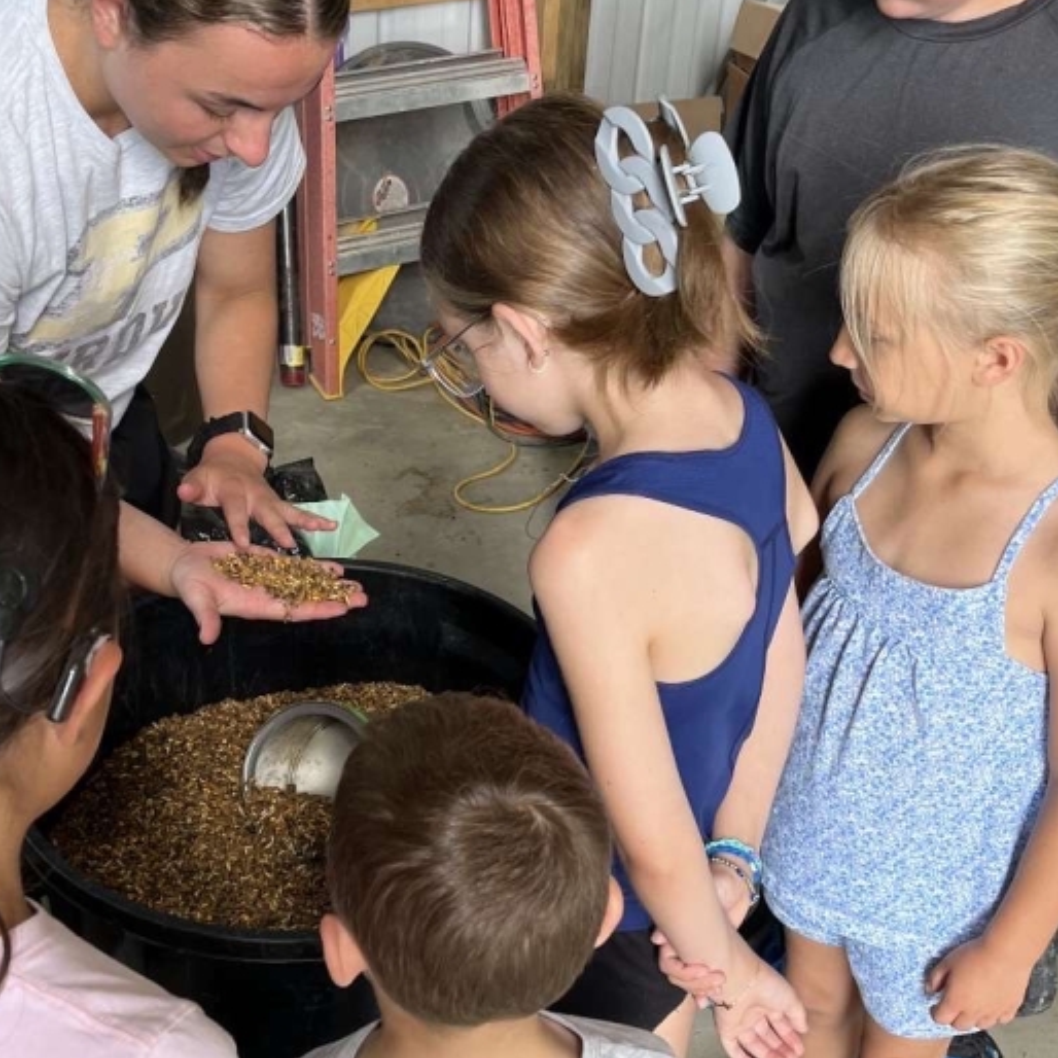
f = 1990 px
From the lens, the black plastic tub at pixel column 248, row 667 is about 192.6 centimetres away.
